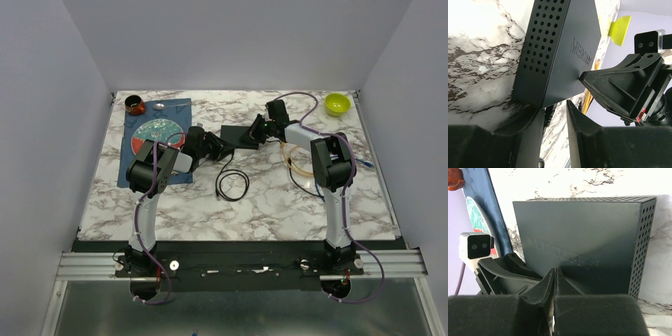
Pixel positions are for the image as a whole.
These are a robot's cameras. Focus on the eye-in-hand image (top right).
Prompt: Estimate the straight-line distance from the gripper tips to the plug at pixel [548, 117].
Response: 1.7 cm

